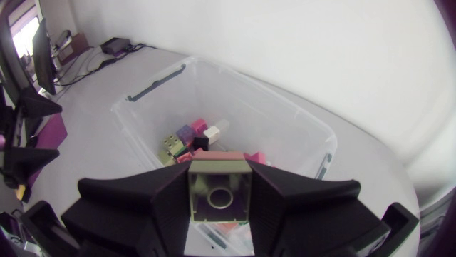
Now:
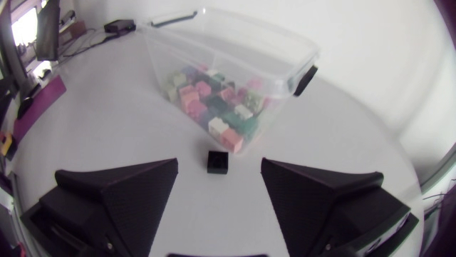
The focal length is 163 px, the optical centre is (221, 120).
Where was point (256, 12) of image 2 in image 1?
[262, 37]
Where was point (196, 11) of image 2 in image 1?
[184, 63]
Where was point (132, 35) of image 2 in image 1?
[130, 58]
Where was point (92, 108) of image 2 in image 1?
[94, 166]
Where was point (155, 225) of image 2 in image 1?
on the gripper
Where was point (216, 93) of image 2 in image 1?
hidden
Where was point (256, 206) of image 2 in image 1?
out of view
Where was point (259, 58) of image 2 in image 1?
[262, 131]
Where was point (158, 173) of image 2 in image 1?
on the gripper
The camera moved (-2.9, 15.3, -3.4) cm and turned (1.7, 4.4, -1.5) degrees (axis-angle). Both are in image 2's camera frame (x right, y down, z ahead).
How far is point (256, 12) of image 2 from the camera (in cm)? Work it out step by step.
In image 1: (262, 37)
Lens distortion: too large to triangulate
Depth by eye ~ 47.8 cm
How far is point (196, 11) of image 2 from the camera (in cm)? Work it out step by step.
In image 1: (184, 63)
Lens distortion: too large to triangulate
Depth by eye ~ 31.0 cm
